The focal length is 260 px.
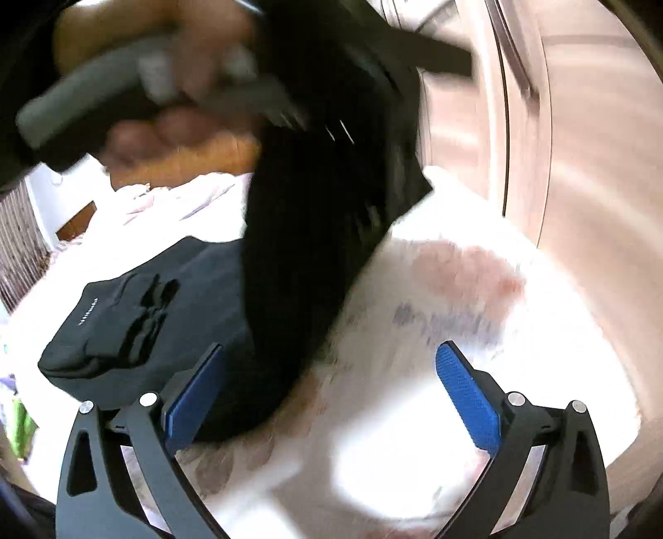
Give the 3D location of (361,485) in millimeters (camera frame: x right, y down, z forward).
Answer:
(17, 125, 116)

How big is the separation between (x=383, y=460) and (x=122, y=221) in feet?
5.336

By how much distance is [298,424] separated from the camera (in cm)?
15.7

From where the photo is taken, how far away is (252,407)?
16.0cm

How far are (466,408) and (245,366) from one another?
0.513 ft

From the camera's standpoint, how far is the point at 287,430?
0.154m

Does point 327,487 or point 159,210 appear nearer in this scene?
point 327,487

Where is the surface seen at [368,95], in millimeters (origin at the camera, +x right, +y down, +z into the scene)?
(12, -62, 72)

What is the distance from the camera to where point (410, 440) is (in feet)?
0.442

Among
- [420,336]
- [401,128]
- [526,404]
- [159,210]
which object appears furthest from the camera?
[159,210]

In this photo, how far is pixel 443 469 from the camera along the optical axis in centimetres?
11.2

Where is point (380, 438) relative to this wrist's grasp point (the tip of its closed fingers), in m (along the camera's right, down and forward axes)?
(0.029, 0.068, 0.011)

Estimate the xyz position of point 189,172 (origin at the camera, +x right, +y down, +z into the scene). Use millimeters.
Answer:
(-1042, -748, 1546)

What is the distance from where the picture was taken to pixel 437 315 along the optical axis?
8.27 inches

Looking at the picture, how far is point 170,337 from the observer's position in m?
0.220

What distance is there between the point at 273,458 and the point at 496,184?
0.419 m

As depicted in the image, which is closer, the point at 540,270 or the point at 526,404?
the point at 526,404

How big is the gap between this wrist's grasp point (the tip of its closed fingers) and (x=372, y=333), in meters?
0.089

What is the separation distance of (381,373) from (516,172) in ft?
0.970

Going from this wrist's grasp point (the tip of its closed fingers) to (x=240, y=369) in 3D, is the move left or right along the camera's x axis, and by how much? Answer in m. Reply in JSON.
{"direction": "left", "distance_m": 0.072}

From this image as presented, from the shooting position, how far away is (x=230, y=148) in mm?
1449

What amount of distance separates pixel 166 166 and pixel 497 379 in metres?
2.138

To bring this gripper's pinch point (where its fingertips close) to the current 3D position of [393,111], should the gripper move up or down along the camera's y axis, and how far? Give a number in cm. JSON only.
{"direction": "up", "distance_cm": 10.1}

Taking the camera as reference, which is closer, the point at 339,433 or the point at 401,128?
the point at 401,128

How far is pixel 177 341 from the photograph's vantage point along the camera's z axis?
0.215m

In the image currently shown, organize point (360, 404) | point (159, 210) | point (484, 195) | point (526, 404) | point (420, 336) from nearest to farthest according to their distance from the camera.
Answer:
point (526, 404), point (360, 404), point (420, 336), point (484, 195), point (159, 210)
